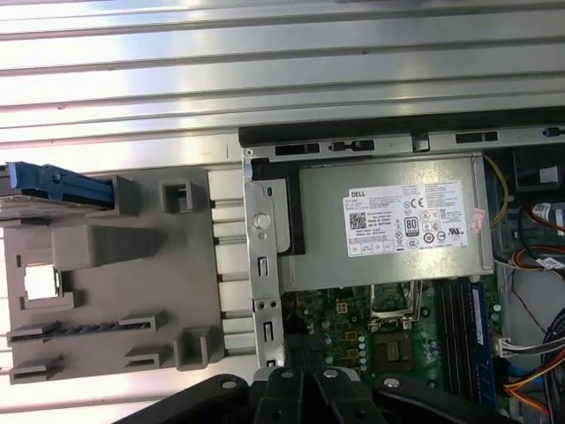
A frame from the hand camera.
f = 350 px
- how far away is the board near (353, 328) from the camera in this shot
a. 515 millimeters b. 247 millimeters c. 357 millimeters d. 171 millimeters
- c
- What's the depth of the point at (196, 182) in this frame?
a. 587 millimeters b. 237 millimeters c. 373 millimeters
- c
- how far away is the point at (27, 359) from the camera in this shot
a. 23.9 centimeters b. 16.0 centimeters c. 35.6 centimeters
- c
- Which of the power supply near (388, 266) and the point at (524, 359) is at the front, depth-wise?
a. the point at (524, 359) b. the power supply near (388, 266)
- b
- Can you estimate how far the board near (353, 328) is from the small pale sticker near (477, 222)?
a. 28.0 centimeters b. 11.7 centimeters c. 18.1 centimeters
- c
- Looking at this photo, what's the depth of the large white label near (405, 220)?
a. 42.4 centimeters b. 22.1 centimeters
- b
